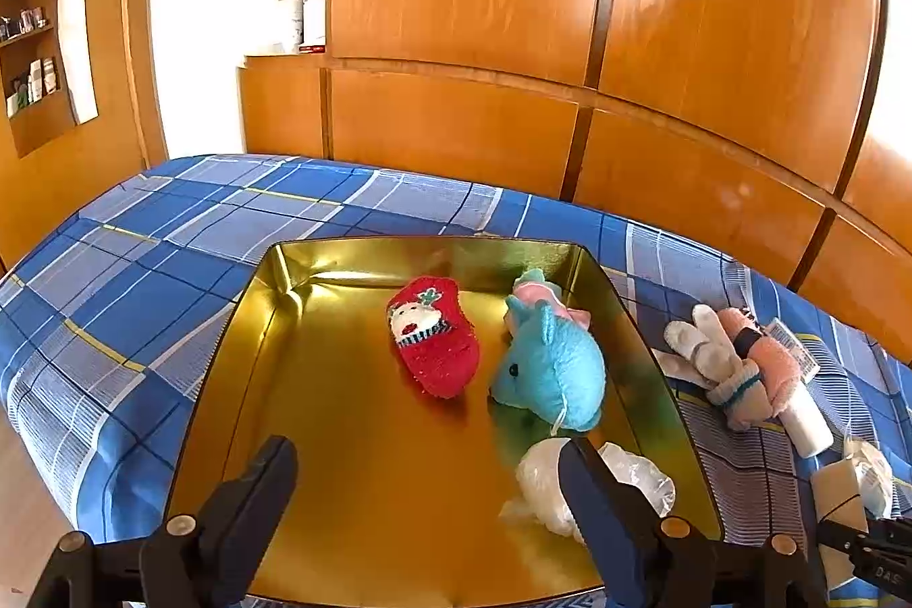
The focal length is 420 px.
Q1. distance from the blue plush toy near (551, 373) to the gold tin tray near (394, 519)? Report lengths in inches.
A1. 4.7 in

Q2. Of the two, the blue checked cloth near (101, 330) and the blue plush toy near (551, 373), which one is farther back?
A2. the blue checked cloth

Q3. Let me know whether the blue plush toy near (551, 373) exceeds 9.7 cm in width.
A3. no

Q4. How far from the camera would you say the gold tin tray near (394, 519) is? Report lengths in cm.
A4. 21.2 cm

